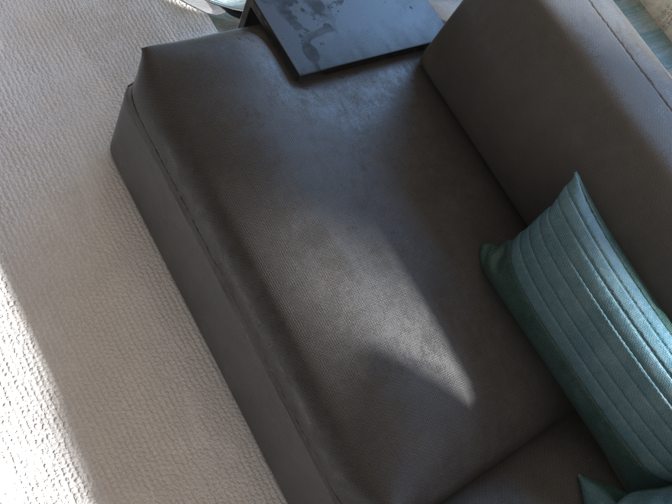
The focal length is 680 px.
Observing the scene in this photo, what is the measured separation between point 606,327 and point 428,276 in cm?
31

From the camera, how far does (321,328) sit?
1.14 m

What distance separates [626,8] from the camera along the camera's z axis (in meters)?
2.56

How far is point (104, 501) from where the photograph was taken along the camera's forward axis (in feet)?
4.03

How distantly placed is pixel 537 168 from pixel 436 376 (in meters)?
0.44

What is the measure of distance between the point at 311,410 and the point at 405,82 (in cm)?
73

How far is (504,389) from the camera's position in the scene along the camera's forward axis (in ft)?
3.94

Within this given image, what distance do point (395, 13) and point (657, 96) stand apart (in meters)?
0.58

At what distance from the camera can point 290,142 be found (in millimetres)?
1253

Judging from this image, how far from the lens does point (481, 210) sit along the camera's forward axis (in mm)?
1366

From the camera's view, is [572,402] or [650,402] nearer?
[650,402]

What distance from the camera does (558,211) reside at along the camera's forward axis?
1152mm

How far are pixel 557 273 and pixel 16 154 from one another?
3.74 feet

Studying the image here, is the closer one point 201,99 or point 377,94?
point 201,99

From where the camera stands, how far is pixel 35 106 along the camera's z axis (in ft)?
5.00

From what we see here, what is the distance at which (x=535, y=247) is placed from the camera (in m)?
1.17

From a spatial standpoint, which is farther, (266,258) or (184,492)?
(184,492)

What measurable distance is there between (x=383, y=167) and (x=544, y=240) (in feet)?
1.10

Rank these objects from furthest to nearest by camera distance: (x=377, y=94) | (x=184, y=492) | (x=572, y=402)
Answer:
(x=377, y=94)
(x=184, y=492)
(x=572, y=402)

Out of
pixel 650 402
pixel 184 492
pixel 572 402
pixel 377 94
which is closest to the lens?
pixel 650 402

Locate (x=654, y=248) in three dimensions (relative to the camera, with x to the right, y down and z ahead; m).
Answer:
(0.54, -0.01, 1.16)

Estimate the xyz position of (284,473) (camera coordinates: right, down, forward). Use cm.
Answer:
(-10, 42, 129)

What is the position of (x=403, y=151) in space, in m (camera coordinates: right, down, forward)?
(0.13, -0.20, 1.35)
